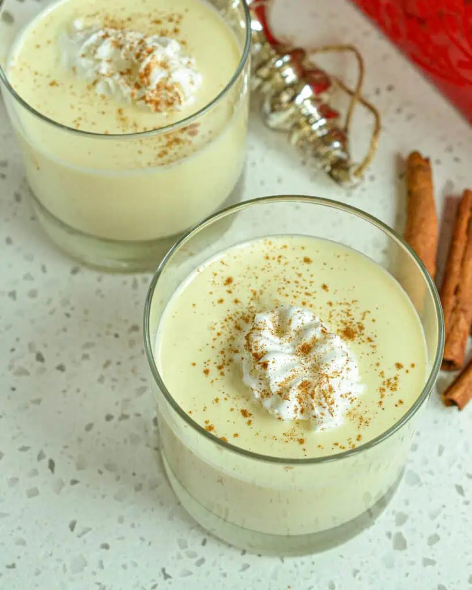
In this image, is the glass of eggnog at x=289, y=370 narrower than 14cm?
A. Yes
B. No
A
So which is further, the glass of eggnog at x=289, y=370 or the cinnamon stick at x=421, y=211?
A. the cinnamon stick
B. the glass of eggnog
A
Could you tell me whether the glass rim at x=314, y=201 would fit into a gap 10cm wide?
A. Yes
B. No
A
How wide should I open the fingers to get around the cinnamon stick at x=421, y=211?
1.0cm
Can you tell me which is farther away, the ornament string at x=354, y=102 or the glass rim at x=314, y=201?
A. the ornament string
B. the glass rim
A
